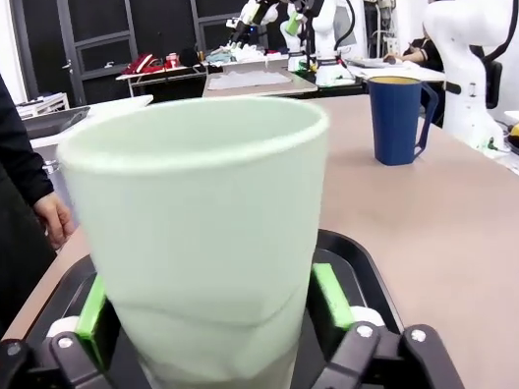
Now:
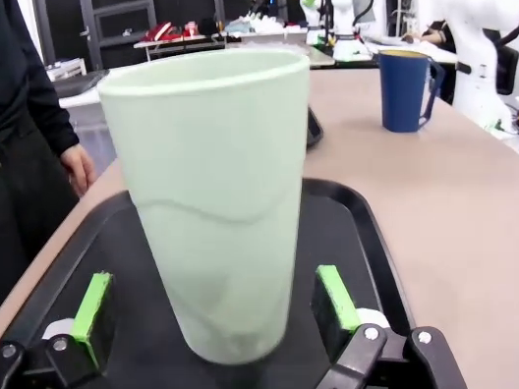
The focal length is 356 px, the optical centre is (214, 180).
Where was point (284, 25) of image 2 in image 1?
[265, 52]
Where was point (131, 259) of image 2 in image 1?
hidden
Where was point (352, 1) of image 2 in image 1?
[333, 25]
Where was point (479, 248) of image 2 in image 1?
[490, 294]
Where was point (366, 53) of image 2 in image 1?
[349, 77]
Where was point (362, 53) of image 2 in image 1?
[345, 77]
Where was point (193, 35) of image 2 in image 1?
[174, 66]
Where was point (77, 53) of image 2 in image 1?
[60, 86]
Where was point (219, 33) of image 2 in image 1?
[201, 63]
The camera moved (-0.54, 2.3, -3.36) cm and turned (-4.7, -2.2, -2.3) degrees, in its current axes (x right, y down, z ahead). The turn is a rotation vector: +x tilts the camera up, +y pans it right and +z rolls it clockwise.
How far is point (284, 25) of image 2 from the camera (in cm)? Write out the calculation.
Match in image 1: (265, 52)
Lens distortion: too large to triangulate
Depth ≈ 394.4 cm
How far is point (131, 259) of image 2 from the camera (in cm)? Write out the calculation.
Match in image 1: hidden, so can't triangulate
Depth ≈ 28.5 cm
